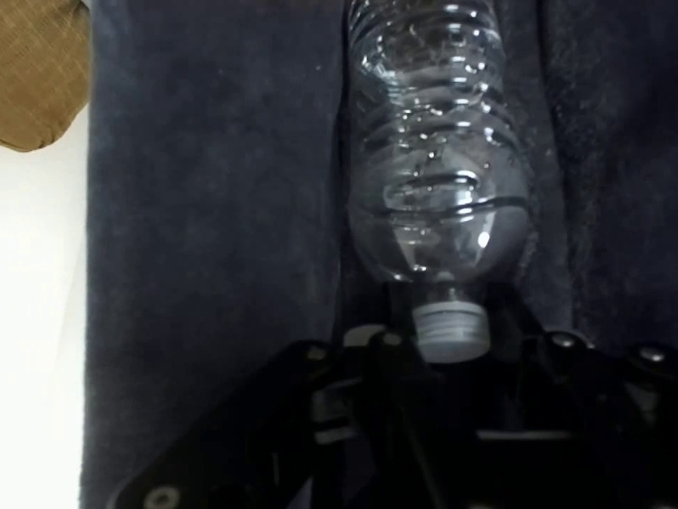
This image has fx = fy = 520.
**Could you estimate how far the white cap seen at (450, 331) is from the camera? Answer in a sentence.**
The camera sees the white cap seen at (450, 331) at a depth of 0.150 m.

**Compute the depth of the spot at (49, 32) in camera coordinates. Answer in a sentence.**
The camera is separated from the spot at (49, 32) by 0.913 m.

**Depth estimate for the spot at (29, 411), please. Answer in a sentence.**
From the lens, the spot at (29, 411) is about 1.428 m away.

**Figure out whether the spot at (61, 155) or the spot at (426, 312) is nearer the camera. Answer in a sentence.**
Between the spot at (426, 312) and the spot at (61, 155), the one more in the foreground is the spot at (426, 312).

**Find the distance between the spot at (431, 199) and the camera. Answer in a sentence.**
The range from the camera to the spot at (431, 199) is 0.157 m.

